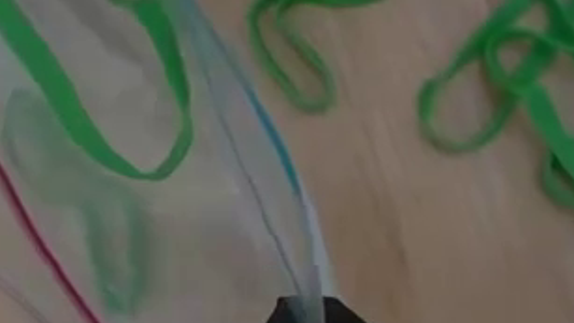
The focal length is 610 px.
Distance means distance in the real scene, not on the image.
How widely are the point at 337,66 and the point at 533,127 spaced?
0.060 m

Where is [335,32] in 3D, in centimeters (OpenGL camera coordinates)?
(1.4, 3.9, -18.8)

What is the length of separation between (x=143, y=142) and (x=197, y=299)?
5.2 centimetres

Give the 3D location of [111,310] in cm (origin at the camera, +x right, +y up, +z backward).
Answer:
(-5.6, -4.8, -18.8)

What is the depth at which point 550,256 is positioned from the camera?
173mm

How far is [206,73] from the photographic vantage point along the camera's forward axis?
0.192 m

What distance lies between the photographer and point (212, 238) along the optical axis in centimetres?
18.6

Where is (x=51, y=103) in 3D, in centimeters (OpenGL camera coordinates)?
(-7.7, 1.9, -19.7)

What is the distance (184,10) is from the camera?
0.195 meters

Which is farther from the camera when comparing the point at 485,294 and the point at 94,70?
the point at 94,70

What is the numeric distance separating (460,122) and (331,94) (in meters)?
0.039

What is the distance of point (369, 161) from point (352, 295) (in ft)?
0.133

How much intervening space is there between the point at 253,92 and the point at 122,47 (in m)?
0.045

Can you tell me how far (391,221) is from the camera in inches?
7.09

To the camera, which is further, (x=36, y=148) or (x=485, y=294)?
(x=36, y=148)

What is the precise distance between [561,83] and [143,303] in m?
0.141

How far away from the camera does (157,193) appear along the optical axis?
189mm

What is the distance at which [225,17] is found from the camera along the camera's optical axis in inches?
7.60

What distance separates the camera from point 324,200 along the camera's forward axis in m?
0.183

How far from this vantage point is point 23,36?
20.1cm
